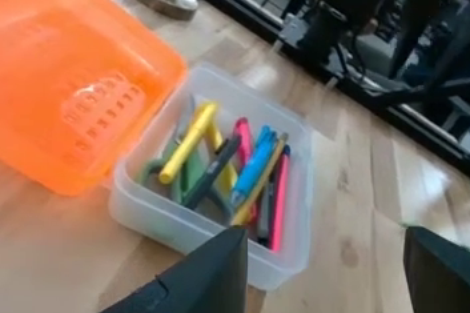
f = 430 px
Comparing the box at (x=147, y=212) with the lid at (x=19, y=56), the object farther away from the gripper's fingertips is the lid.
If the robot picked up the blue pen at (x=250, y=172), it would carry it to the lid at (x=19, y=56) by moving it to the left in the frame.
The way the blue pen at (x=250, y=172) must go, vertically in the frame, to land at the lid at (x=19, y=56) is up.
